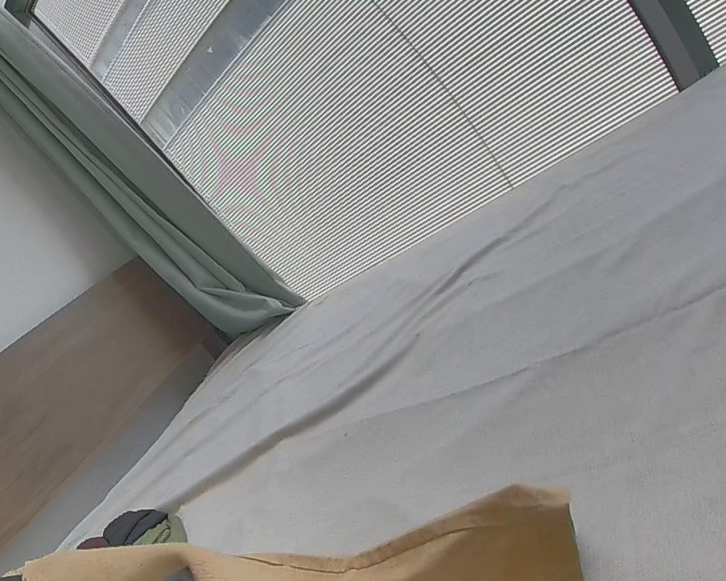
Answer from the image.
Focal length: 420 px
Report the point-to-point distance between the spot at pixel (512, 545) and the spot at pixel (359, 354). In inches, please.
20.6 inches
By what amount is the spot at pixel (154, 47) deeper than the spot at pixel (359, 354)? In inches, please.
16.1 inches
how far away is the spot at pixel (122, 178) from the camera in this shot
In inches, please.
47.1 inches
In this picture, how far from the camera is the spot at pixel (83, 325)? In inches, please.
41.6 inches
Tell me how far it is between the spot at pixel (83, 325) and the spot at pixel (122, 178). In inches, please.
20.0 inches
